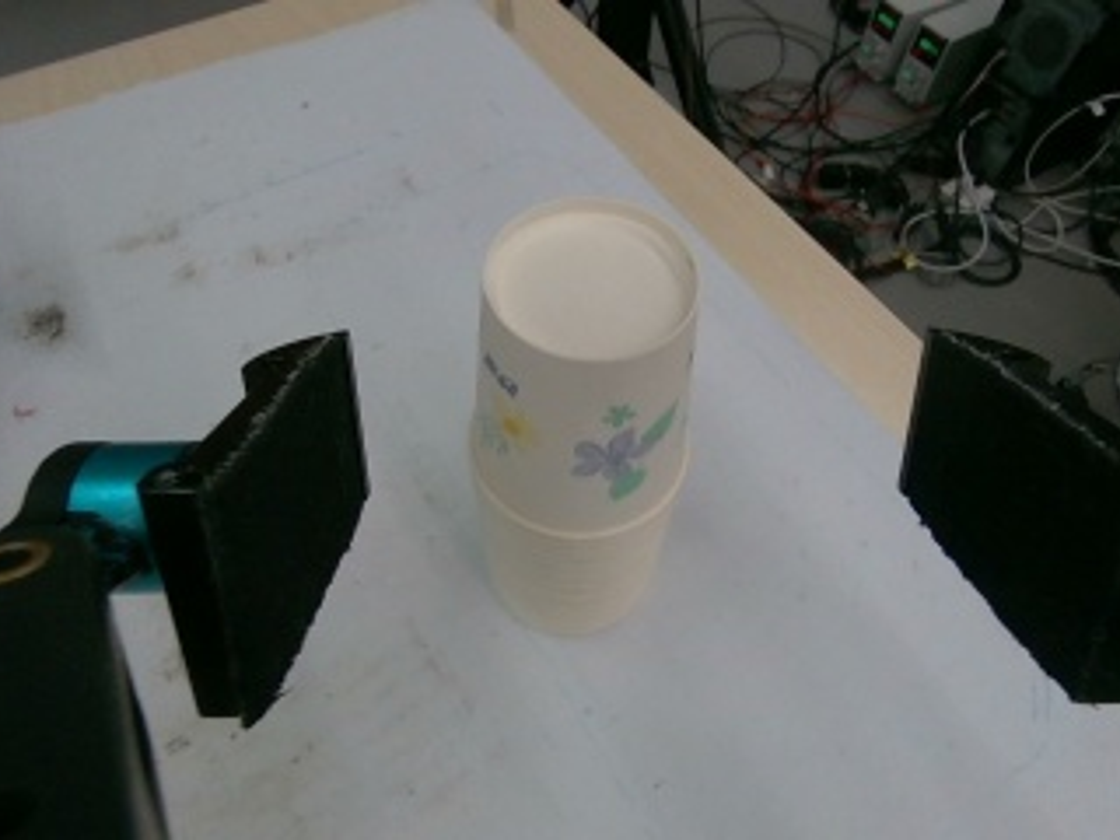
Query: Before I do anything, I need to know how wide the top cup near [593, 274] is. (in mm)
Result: about 53 mm
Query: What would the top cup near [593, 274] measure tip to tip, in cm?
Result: about 9.6 cm
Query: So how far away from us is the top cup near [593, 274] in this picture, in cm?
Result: about 19.1 cm
